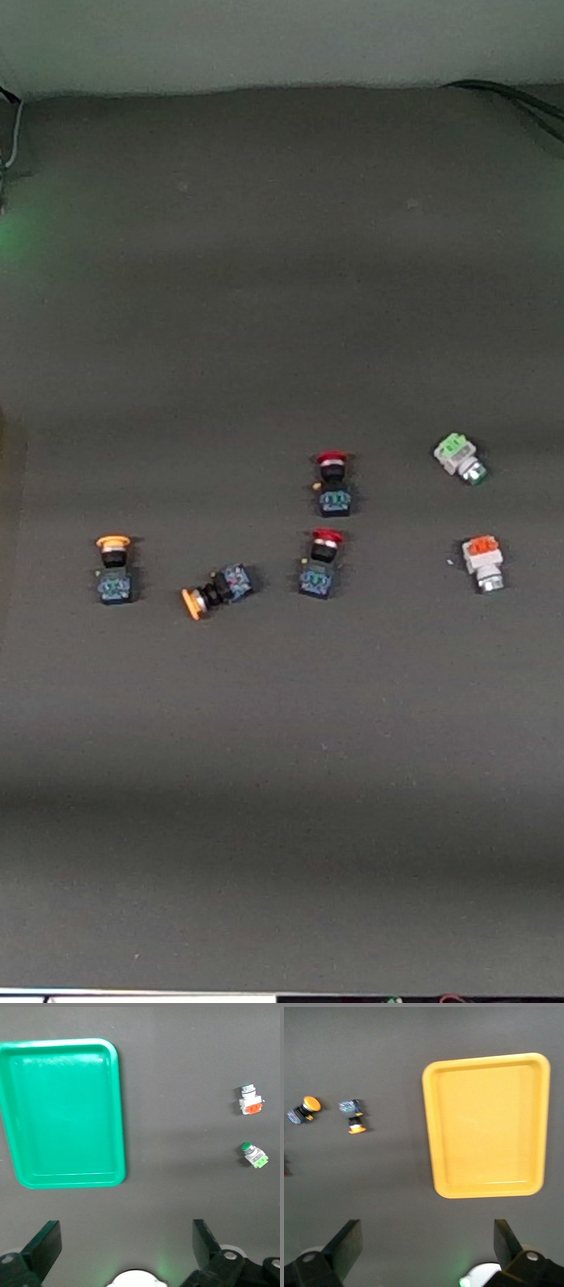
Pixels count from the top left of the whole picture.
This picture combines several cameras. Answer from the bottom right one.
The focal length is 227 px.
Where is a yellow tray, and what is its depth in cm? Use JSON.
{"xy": [487, 1123], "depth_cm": 53.5}
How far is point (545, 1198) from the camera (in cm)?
59.2
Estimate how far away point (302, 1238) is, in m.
0.717
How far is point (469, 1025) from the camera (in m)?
0.471
